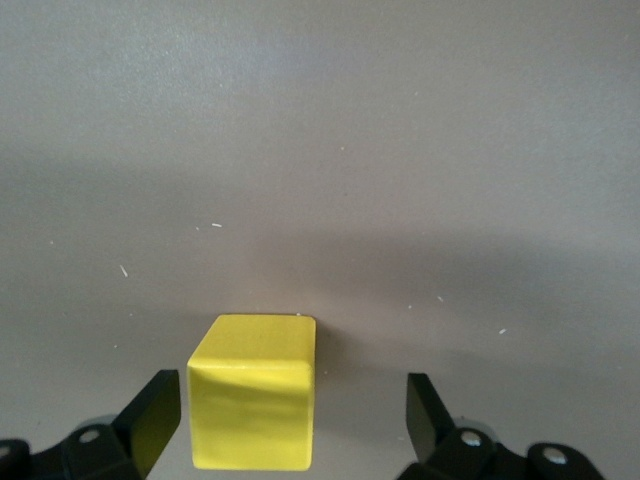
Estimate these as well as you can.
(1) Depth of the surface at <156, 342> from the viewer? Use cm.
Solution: Approximately 20.2 centimeters
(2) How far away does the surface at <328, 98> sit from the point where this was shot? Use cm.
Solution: Approximately 17.5 centimeters
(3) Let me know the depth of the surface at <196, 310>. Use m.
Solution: Approximately 0.198 meters
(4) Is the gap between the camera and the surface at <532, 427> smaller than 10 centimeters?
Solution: No
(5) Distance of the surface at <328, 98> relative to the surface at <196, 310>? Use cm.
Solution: Approximately 12.3 centimeters
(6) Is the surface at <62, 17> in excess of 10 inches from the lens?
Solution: No
